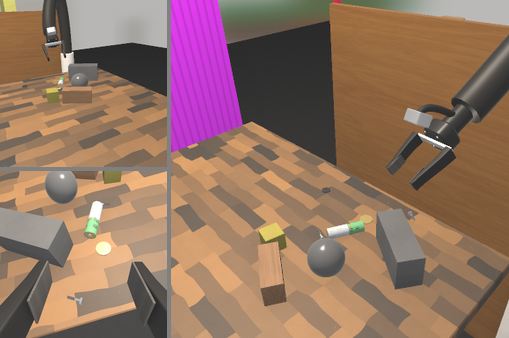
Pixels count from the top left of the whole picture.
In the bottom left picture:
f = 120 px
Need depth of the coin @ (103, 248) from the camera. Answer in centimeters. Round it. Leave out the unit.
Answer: 20
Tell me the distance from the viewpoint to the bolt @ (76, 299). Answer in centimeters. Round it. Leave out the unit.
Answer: 17
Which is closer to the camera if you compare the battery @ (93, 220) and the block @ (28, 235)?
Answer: block
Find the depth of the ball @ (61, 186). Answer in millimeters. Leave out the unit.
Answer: 215
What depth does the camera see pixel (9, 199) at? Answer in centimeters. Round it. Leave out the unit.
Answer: 30
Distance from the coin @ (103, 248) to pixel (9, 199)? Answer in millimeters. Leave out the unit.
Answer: 262
